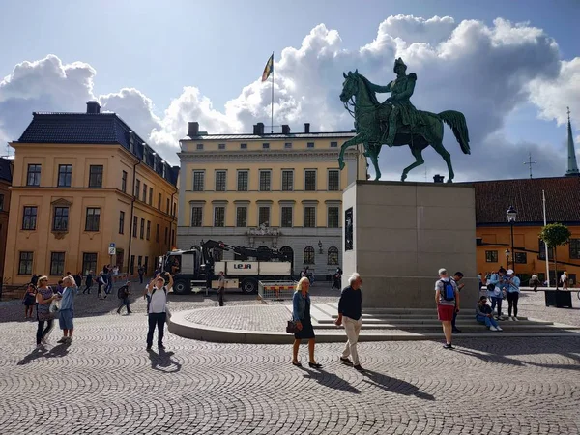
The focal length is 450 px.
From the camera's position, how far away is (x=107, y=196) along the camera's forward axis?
39.1 m

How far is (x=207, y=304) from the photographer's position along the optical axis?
22.2 metres

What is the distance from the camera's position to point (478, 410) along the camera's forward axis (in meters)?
5.50

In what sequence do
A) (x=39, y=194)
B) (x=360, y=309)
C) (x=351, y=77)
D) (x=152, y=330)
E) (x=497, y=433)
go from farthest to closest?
1. (x=39, y=194)
2. (x=351, y=77)
3. (x=152, y=330)
4. (x=360, y=309)
5. (x=497, y=433)

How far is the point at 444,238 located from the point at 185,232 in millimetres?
38201

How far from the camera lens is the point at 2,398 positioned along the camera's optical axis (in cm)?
614

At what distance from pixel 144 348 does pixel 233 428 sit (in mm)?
5760

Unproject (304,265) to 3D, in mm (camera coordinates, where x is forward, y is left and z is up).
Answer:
(46594, -1450, -4950)

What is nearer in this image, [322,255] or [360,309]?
[360,309]

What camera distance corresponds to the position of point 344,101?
1457cm

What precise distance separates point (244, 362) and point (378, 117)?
901 centimetres

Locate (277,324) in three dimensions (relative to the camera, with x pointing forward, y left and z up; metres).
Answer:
(12.42, 0.33, -2.95)

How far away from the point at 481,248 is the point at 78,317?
135ft

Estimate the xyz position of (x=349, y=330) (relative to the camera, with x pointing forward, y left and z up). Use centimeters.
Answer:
(783, -103, -196)

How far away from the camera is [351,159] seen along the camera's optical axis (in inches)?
1843

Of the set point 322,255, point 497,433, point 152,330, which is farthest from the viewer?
point 322,255

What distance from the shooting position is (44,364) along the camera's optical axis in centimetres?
841

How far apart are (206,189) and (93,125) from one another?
1301 centimetres

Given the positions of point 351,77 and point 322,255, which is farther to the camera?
point 322,255

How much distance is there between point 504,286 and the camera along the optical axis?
1399 centimetres

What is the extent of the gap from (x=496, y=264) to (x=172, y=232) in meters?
39.1

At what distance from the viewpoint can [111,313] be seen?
61.2ft

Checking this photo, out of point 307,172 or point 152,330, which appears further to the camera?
point 307,172
